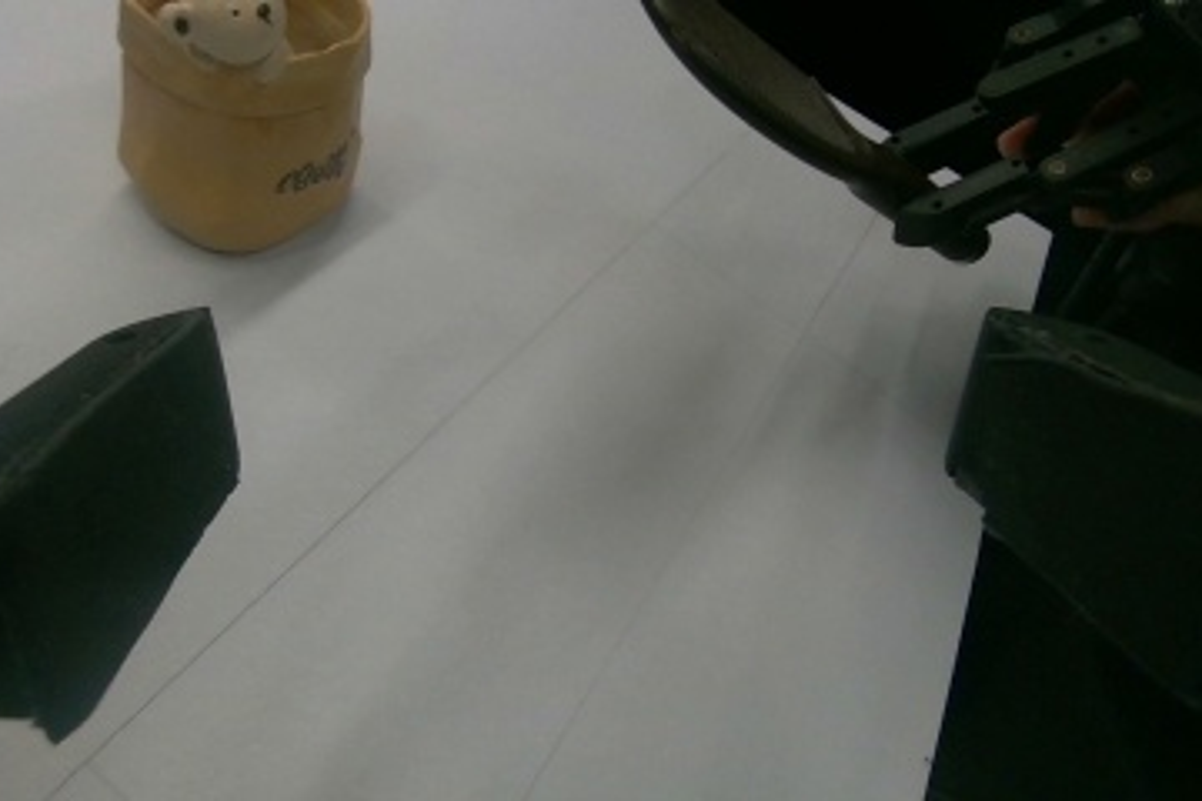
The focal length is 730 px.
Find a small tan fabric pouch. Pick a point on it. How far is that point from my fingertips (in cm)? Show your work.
Where the fingertips would meet: at (579, 369), depth ≈ 10.8 cm
Small tan fabric pouch: at (242, 151), depth ≈ 23.4 cm
Ahead = object depth - fingertip depth = 23.4 - 10.8 = 12.6 cm
Right of the fingertips ≈ -10.4 cm
Down from the fingertips ≈ -7.6 cm
Distance = √(ahead² + right² + down²) = √(12.6² + (-10.4)² + (-7.6)²) = 18.0 cm
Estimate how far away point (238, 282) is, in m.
0.26
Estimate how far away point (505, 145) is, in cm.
35.9
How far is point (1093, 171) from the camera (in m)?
0.23
